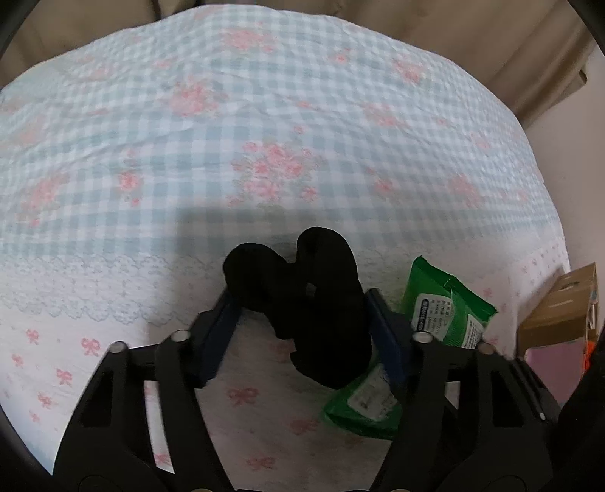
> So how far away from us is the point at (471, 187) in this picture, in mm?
198 mm.
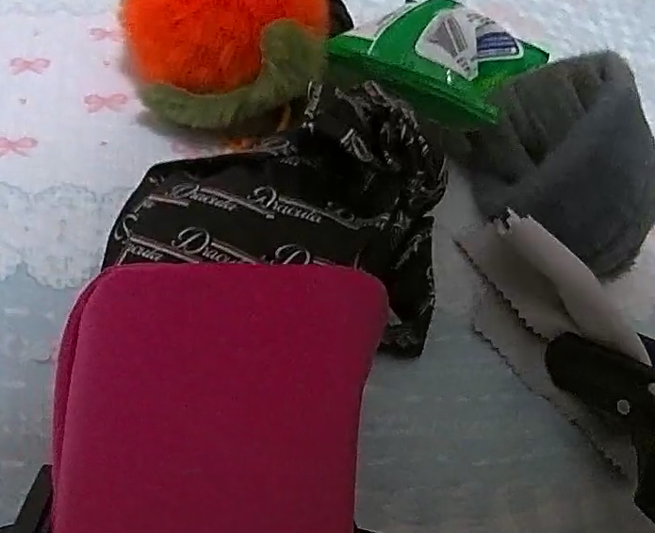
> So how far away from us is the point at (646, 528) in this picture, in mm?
171 mm.
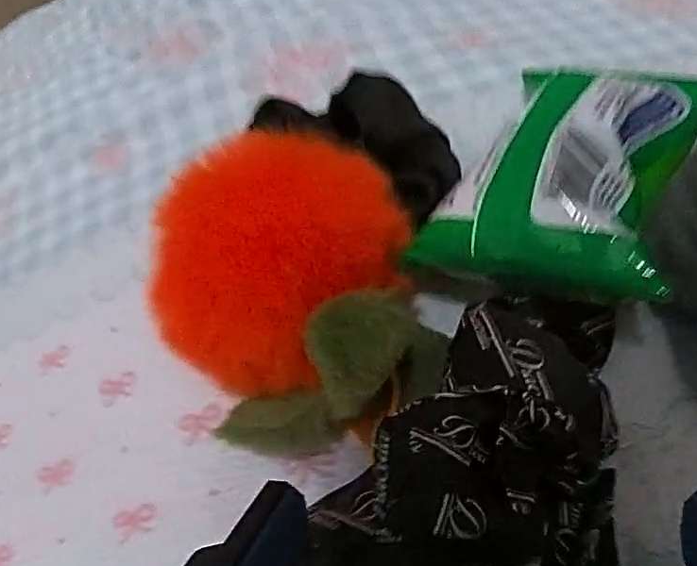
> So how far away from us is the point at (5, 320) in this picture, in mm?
229 mm.
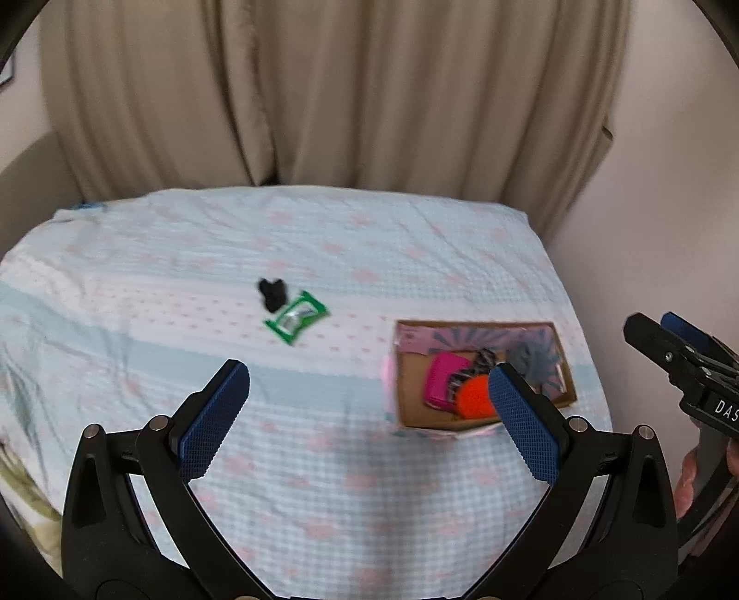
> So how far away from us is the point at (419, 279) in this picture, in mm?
641 mm.
